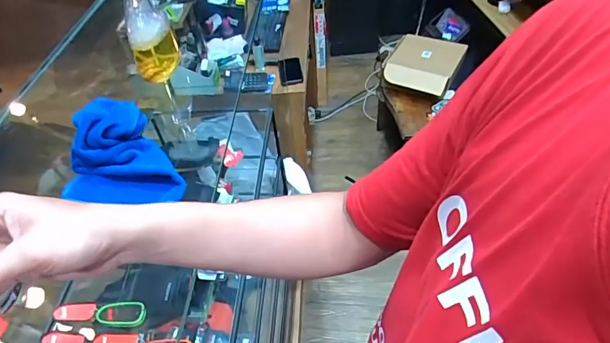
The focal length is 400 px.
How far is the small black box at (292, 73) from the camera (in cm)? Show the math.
Edges: (287, 58), (293, 85)
Real size ≈ 9.4 cm
Apparent size = √((293 − 287)² + (85 − 58)²) = 28 px
Depth = focal length × real size / apparent size = 400 × 9.4 / 28 = 134.3 cm
